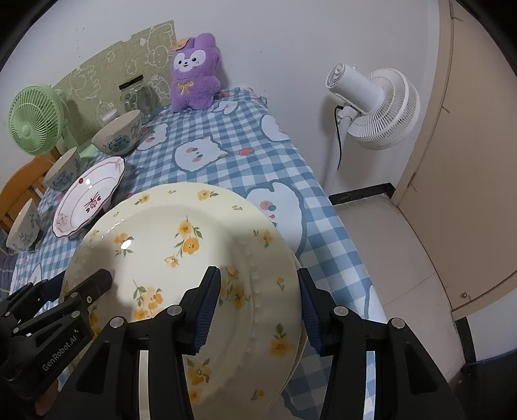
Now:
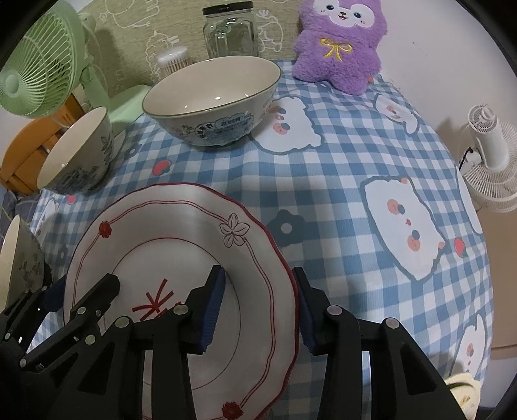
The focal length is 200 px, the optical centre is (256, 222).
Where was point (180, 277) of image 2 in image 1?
[97, 197]
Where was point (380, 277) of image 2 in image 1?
[168, 176]
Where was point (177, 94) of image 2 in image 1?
[106, 135]
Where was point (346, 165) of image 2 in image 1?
[172, 143]
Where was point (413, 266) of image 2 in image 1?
[191, 167]
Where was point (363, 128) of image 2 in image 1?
[194, 124]
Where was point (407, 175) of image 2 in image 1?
[209, 134]
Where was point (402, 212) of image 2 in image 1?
[194, 150]
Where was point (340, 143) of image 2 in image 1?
[174, 136]
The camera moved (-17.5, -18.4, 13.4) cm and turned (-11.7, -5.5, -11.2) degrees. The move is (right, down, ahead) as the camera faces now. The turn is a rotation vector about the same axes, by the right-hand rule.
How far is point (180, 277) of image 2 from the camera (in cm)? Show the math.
Same point in image 1: (97, 197)
Lens distortion: too large to triangulate
Depth: about 13.0 cm
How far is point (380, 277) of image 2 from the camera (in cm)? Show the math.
Same point in image 1: (168, 176)
Lens distortion: too large to triangulate
Depth: about 12.3 cm
